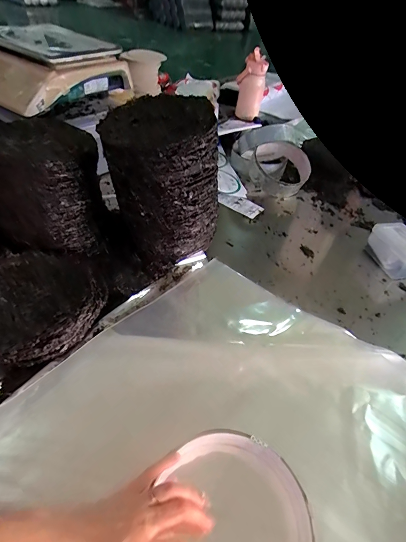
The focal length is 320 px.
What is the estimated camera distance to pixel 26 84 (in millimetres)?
700

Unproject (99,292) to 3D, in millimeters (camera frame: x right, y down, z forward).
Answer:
(-179, 37, 560)

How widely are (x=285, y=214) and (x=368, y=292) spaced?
316 millimetres

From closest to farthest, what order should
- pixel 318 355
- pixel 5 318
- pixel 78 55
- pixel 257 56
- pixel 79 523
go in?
pixel 79 523 < pixel 5 318 < pixel 318 355 < pixel 78 55 < pixel 257 56

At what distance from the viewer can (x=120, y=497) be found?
0.336 meters

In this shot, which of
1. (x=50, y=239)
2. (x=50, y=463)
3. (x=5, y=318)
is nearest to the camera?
(x=50, y=463)

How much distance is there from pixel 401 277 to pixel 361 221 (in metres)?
0.229

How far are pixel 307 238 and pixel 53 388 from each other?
65.6cm

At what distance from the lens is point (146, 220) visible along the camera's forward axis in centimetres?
58.6

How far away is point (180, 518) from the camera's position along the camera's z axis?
33.3 centimetres

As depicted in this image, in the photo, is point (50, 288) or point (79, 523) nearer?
point (79, 523)

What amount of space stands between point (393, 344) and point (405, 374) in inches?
3.78

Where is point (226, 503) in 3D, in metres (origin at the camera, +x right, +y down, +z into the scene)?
(0.030, 0.300, 0.417)

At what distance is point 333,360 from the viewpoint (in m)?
0.544

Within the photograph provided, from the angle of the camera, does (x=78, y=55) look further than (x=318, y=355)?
Yes

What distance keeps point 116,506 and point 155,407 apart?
0.152 meters

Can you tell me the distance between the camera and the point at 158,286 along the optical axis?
62.9 cm

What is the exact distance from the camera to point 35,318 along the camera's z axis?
50.0cm

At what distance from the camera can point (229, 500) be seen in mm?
418

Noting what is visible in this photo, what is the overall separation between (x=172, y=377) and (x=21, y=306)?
0.868ft

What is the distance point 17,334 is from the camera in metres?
0.477

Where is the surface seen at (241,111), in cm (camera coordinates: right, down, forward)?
(15.8, -65.8, 134.0)
